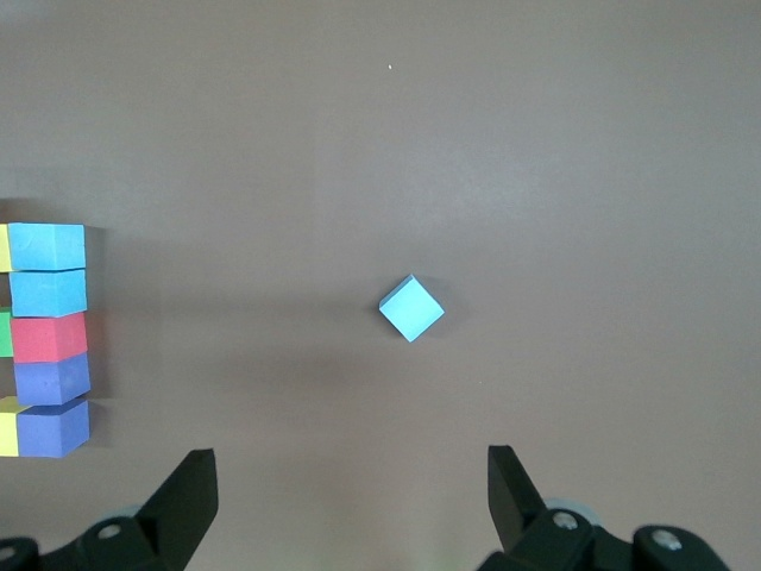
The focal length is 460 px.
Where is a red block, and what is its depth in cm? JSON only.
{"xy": [43, 339], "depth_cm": 60.6}
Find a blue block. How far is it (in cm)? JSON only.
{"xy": [410, 308], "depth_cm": 59.1}
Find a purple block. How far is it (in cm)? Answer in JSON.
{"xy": [43, 383], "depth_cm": 61.5}
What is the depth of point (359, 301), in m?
0.65
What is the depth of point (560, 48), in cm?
59.7
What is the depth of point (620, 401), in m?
0.66
